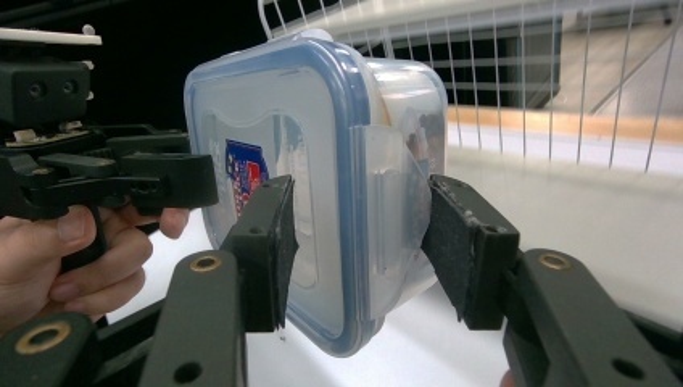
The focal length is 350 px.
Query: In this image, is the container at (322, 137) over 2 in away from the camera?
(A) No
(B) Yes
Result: B
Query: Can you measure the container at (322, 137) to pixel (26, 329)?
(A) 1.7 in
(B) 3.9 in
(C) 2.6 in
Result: C
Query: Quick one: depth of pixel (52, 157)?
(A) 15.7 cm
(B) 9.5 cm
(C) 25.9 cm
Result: A
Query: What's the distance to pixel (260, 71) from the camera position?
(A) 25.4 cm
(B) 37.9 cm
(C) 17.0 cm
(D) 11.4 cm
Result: D
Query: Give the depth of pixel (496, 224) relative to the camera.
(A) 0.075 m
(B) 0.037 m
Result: A
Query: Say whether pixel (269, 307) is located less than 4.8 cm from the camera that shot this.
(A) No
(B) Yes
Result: A
